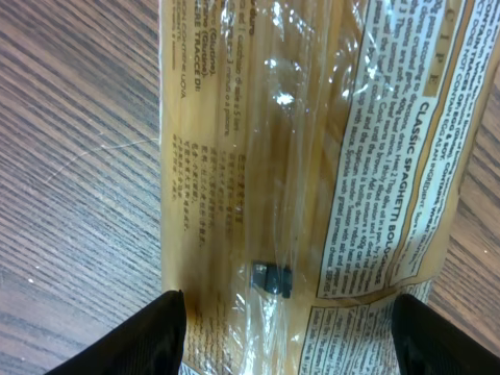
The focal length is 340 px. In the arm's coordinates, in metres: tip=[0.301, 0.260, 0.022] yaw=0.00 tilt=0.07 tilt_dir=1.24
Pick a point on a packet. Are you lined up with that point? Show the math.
Packet: at (323, 93)
Going straight down, the gripper lands at: (290, 310)
Gap right in the picture ≈ 0.006 m
Gap up in the picture ≈ 0.059 m
Picture right, in the arm's axes = (cos(yaw), sin(yaw)) = (cos(0.00), sin(0.00)) = (1.000, 0.000)
Picture up, in the arm's axes = (-sin(yaw), cos(yaw)) = (0.000, 1.000)
Move = gap right * picture right + gap up * picture up = 0.006 * (1.000, 0.000) + 0.059 * (0.000, 1.000) = (0.006, 0.059) m
Goal = tip + move = (0.301, 0.260) + (0.006, 0.059) = (0.307, 0.319) m
Length of the move = sqrt(0.006^2 + 0.059^2) = 0.059 m
Lined up (within 0.02 m)? 0.059 >= 0.02, so no
